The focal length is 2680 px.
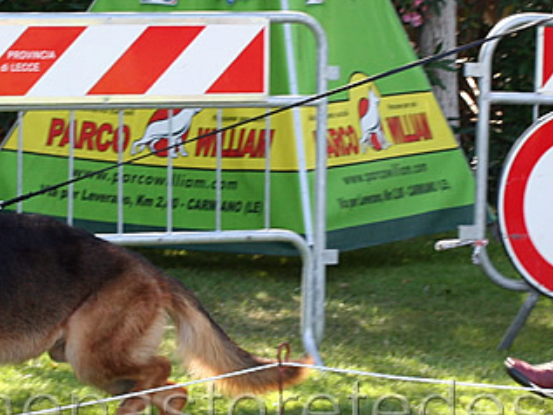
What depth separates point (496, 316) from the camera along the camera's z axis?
13.5 m

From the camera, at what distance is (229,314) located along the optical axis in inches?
527

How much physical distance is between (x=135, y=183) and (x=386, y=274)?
64.1 inches

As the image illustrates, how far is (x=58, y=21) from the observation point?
1087cm

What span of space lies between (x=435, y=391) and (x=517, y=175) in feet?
4.17

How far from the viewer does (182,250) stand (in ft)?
51.3

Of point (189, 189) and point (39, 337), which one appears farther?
point (189, 189)

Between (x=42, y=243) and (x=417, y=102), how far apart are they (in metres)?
5.86

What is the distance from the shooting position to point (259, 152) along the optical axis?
14.4m

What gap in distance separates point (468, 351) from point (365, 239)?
7.80 ft

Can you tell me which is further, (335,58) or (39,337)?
(335,58)

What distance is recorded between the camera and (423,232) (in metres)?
14.9

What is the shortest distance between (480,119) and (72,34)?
1.89 metres

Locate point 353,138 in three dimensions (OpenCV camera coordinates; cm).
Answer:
(41, -37, 1444)

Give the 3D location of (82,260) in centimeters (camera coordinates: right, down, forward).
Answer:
(-68, 19, 948)

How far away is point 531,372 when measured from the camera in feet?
32.4

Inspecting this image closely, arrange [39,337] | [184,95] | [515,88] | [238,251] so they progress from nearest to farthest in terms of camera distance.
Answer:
[39,337]
[184,95]
[238,251]
[515,88]

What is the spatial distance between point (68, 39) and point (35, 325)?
1945 millimetres

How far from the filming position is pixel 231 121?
14.6 metres

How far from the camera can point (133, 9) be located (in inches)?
571

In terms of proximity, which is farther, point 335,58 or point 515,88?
point 515,88

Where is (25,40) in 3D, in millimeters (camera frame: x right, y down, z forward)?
(-1018, -675, 10841)

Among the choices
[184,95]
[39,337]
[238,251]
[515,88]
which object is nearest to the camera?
[39,337]
